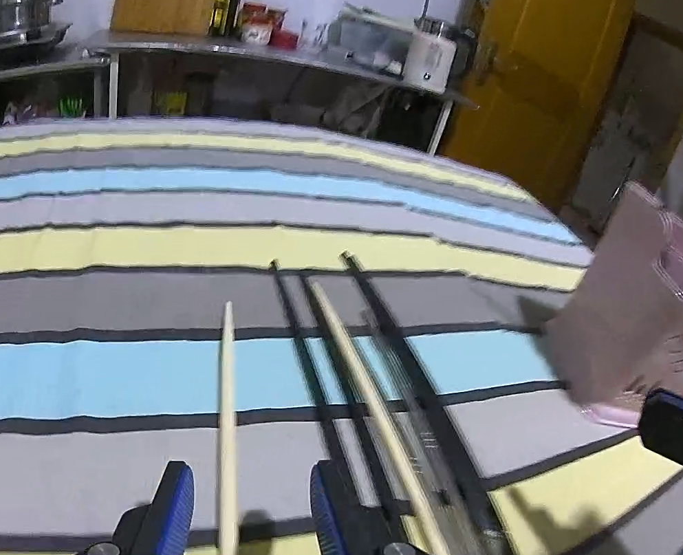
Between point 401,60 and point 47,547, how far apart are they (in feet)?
5.073

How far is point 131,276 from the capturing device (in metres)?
0.217

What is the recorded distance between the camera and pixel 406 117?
5.232 feet

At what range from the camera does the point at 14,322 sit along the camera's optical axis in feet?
0.541

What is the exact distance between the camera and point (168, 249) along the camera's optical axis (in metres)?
0.245

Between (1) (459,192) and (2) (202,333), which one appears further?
(1) (459,192)

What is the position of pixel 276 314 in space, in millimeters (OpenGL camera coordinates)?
(-35, -20, -226)

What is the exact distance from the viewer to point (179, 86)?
1.240 meters

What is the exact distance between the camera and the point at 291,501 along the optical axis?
0.146 metres

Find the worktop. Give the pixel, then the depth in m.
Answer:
[20, 364], 0.148 m

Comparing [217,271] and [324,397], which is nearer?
[324,397]

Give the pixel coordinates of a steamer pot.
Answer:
(16, 10)

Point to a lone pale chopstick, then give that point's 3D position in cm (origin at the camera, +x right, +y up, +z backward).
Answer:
(228, 468), at (-4.3, -7.4, -14.8)

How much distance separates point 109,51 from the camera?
0.831m

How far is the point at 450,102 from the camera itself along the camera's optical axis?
4.230ft

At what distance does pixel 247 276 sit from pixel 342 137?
344 mm

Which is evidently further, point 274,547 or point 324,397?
point 324,397

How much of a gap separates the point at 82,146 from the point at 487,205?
0.452 metres

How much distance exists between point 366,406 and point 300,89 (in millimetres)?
1440

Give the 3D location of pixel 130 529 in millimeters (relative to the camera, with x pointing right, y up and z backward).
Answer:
(-44, -53, -71)
